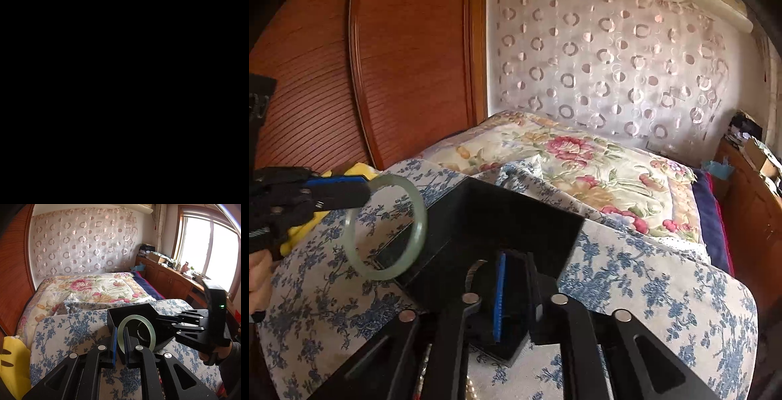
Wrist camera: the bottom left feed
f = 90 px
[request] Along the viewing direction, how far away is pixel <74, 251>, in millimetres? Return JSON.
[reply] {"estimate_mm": 1442}
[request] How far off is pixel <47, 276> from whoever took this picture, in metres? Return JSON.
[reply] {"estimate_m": 1.456}
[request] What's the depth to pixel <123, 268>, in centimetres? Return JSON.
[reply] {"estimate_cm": 206.1}
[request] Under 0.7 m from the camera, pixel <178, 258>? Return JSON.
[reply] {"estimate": false}
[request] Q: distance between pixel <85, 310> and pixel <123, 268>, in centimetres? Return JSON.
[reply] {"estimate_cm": 177.2}
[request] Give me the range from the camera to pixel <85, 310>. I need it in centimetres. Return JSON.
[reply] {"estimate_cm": 57.0}
